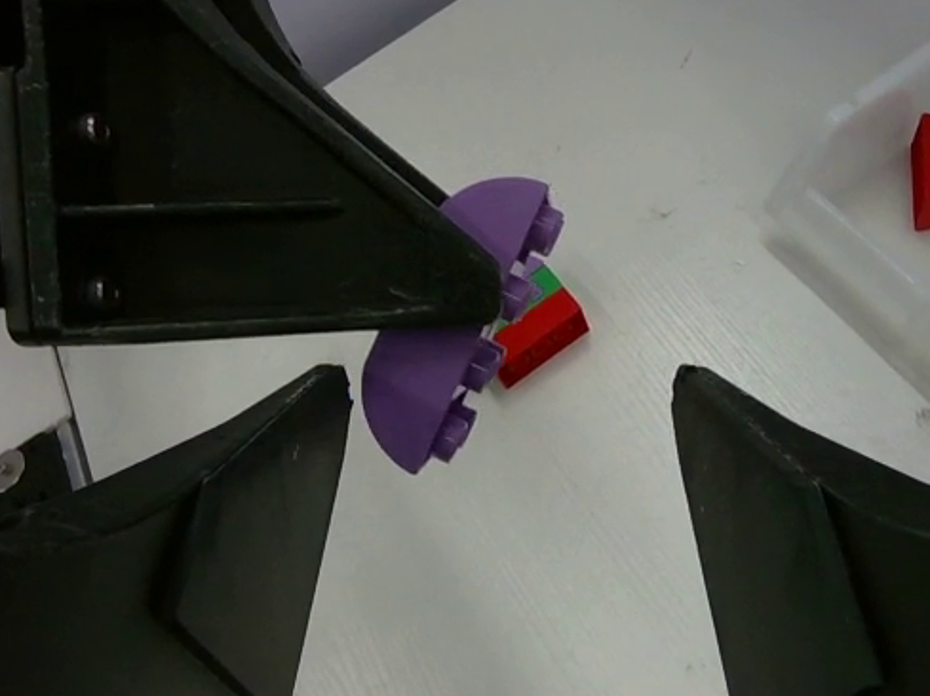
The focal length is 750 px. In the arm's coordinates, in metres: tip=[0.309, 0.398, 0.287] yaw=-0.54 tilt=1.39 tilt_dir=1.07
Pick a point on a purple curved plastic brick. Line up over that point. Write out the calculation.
Purple curved plastic brick: at (419, 375)
Going straight down, the gripper lands at: (638, 586)
Offset right in the picture ~ -0.017 m
Offset up in the picture ~ 0.001 m
Picture right, in the arm's axes = (cos(yaw), sin(yaw)) = (cos(-0.54), sin(-0.54)) = (0.858, -0.514)
Picture up, in the arm's axes = (-sin(yaw), cos(yaw)) = (0.514, 0.858)
Move = offset right * picture right + offset up * picture up = -0.017 * (0.858, -0.514) + 0.001 * (0.514, 0.858) = (-0.014, 0.010) m
Target = tip + move = (0.309, 0.398) + (-0.014, 0.010) = (0.295, 0.408) m
Length of the move = sqrt((-0.014)**2 + 0.010**2) = 0.017 m
Lined up to begin with (within 0.02 m)? 0.017 < 0.02, so yes
